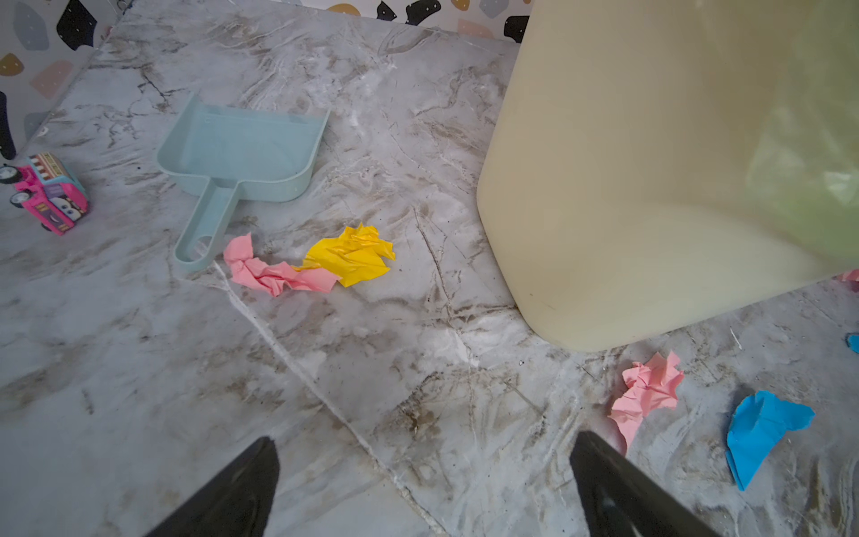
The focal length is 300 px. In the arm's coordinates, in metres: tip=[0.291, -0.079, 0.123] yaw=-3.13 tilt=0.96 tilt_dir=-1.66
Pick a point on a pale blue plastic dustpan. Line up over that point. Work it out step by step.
Pale blue plastic dustpan: pixel (231, 153)
Going straight down, the gripper lands at: (396, 457)
Offset right in the picture ≈ -0.160 m
Offset up in the picture ≈ 0.230 m
Picture right, in the arm's axes = (cos(yaw), sin(yaw)) = (cos(-3.13), sin(-3.13)) = (-1.000, -0.012)
Picture up, in the arm's axes = (-sin(yaw), cos(yaw)) = (0.012, -1.000)
Move = offset right × picture right + offset up × picture up = -0.160 × (-1.000, -0.012) + 0.230 × (0.012, -1.000) = (0.163, -0.228) m
New position = tip + move = (0.291, -0.079) + (0.163, -0.228) = (0.454, -0.307) m
Length of the move = √(0.163² + (-0.228)²) = 0.280 m
Lined up already (within 0.02 m)? 0.280 ≥ 0.02, so no
